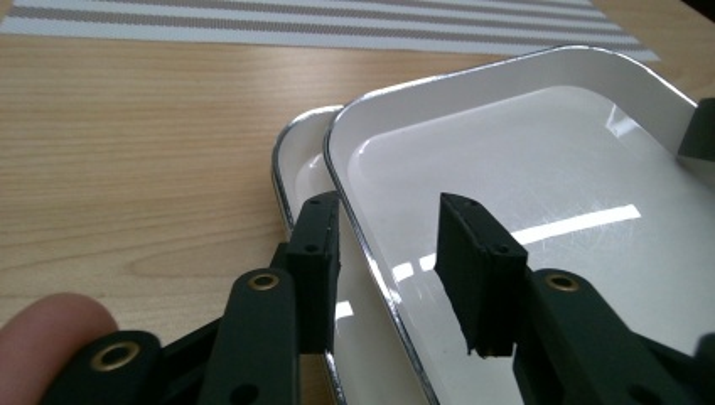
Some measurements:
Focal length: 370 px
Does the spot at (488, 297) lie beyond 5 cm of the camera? Yes.
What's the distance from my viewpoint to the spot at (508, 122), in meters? I'd say 0.189 m.
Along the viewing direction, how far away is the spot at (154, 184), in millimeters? Somewhere near 141 mm.
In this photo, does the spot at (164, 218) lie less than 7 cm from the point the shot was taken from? No.
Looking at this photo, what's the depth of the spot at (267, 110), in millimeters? I'd estimate 179 mm.
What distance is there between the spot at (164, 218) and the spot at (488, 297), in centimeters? 11.5 cm or so.
